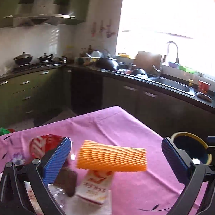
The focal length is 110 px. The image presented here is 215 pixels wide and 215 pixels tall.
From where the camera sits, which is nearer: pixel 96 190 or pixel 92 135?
pixel 96 190

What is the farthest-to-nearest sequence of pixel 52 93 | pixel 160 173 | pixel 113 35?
pixel 52 93 > pixel 113 35 > pixel 160 173

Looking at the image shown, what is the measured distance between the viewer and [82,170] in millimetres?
227

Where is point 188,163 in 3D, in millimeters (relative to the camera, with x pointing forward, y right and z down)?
(58, 59, 42)

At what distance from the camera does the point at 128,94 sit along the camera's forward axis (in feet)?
3.00

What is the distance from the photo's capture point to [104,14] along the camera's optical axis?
4.508ft

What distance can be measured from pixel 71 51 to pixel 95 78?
140.2 centimetres

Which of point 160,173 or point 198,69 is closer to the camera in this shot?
point 160,173

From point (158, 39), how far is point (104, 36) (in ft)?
2.88

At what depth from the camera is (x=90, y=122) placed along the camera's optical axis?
1.257 ft

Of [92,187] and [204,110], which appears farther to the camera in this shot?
[204,110]

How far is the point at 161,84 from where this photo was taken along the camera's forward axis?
0.75 m

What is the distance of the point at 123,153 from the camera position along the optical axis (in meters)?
0.21

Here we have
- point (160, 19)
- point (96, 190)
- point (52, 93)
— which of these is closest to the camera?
point (96, 190)

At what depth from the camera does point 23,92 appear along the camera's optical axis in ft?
3.95

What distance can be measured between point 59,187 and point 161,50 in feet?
4.93

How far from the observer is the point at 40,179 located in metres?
0.05

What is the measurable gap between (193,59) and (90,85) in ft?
4.07

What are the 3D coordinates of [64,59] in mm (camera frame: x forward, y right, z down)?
(1705, -762, -825)

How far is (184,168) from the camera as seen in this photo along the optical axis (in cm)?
5.6

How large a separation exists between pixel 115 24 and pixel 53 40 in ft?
3.93

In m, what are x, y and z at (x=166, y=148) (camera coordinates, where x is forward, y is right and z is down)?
(0.090, 0.056, 0.040)

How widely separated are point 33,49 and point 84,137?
199.1 cm
